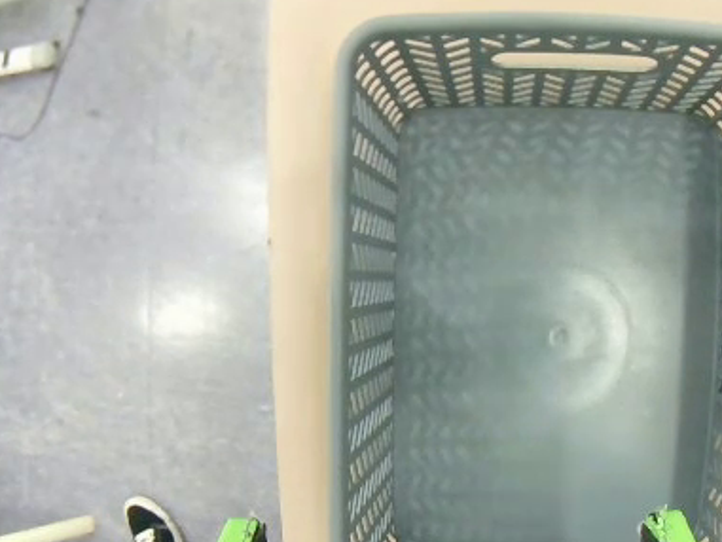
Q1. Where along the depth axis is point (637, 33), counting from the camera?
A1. That's 0.280 meters.

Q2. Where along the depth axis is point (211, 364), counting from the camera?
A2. That's 1.341 meters.

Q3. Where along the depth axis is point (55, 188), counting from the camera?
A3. That's 1.428 meters.

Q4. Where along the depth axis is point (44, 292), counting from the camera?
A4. That's 1.429 meters.

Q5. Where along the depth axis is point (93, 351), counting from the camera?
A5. That's 1.398 meters.

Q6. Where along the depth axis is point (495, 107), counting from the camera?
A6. That's 0.405 meters.

